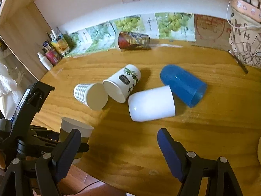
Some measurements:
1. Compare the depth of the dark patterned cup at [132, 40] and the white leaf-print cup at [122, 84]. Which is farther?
The dark patterned cup
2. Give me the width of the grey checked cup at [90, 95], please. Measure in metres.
0.063 m
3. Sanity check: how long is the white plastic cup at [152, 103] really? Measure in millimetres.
88 mm
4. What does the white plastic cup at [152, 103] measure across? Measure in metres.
0.061 m
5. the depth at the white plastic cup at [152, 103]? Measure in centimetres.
22.0 cm
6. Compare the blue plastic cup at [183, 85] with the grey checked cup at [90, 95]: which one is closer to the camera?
The blue plastic cup
